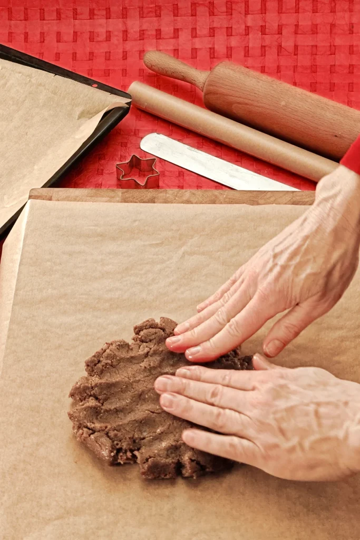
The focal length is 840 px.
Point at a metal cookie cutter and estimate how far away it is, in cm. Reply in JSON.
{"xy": [142, 169], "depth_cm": 104.3}
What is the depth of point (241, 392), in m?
0.77
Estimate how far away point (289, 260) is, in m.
0.80
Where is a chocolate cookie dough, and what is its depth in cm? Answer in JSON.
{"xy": [136, 405], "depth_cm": 79.6}
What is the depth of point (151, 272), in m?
0.90
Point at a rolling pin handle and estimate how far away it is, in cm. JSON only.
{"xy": [174, 68], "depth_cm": 110.5}
